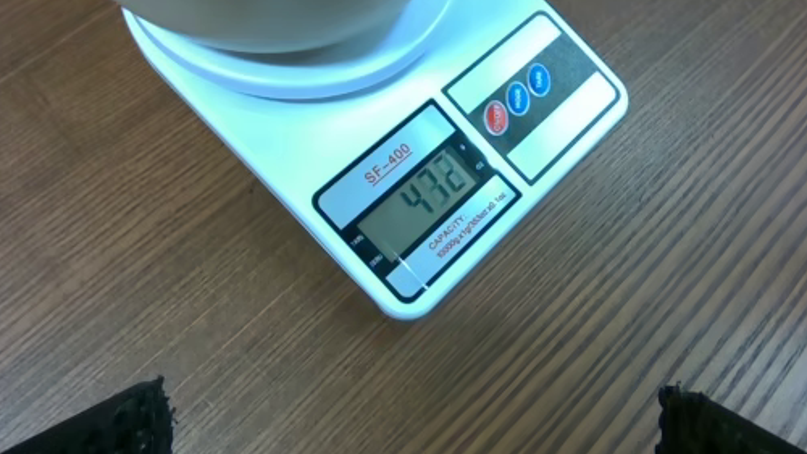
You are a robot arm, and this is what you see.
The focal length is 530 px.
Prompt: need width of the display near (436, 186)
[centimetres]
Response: ~1.9 centimetres

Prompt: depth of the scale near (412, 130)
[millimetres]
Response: ~214 millimetres

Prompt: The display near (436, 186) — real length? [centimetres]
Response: ~4.9 centimetres

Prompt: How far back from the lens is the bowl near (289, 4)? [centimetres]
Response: ~14.7 centimetres

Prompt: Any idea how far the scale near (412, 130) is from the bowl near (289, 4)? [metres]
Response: ~0.078 metres

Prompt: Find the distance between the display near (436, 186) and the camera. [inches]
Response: ~8.3 inches

